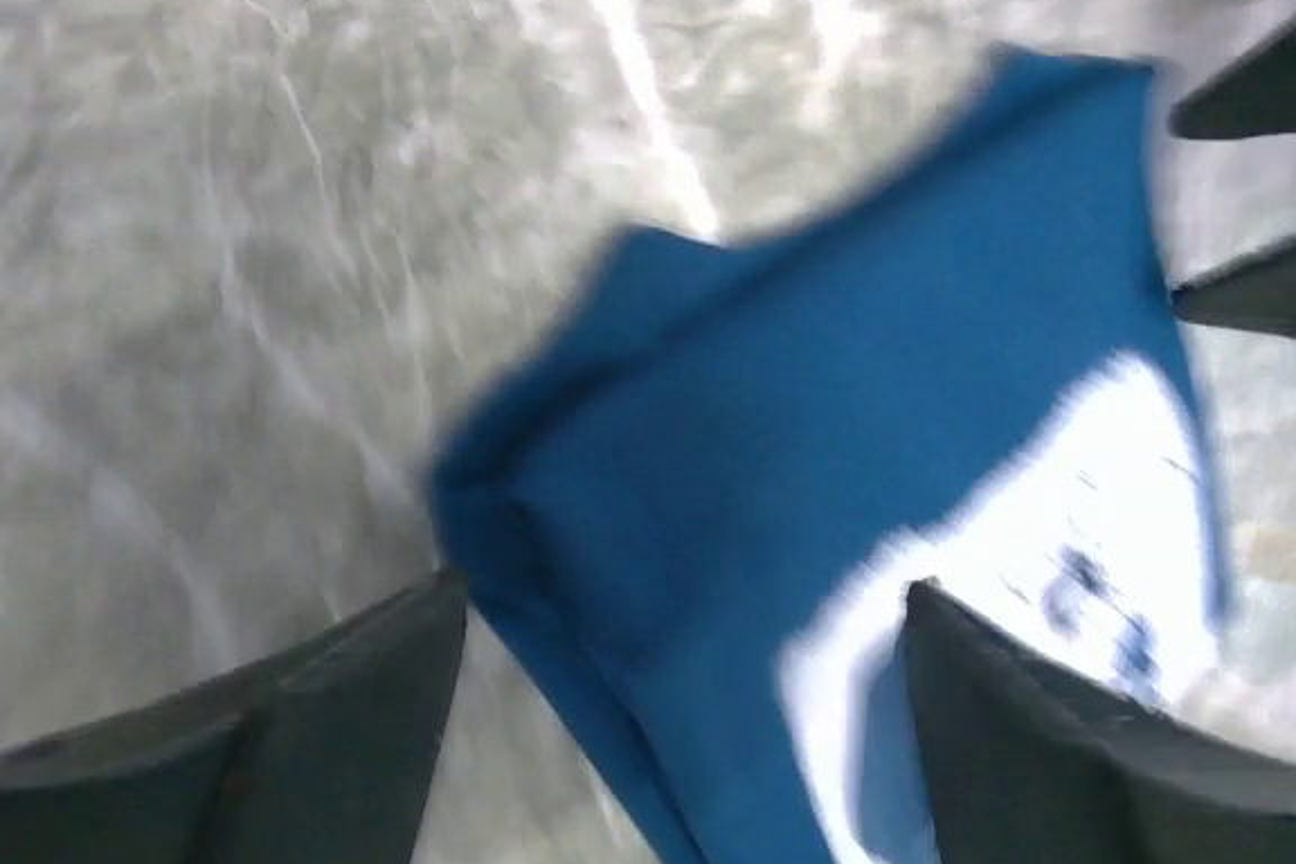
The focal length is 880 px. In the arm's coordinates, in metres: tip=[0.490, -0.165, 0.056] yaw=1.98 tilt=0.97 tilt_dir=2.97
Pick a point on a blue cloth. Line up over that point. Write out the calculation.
Blue cloth: pixel (932, 381)
Where the gripper would land: (587, 568)
Gap right in the image ≈ 0.098 m
Gap up in the image ≈ 0.037 m
Image right, in the arm's axes = (cos(yaw), sin(yaw)) = (cos(1.98), sin(1.98)) = (-0.398, 0.917)
Image up, in the arm's axes = (-sin(yaw), cos(yaw)) = (-0.917, -0.398)
Move = gap right * image right + gap up * image up = 0.098 * (-0.398, 0.917) + 0.037 * (-0.917, -0.398) = (-0.073, 0.075) m
Goal = tip + move = (0.490, -0.165) + (-0.073, 0.075) = (0.417, -0.090) m
Length of the move = sqrt((-0.073)^2 + 0.075^2) = 0.105 m
Lined up before moving (within 0.02 m)? 0.105 >= 0.02, so no
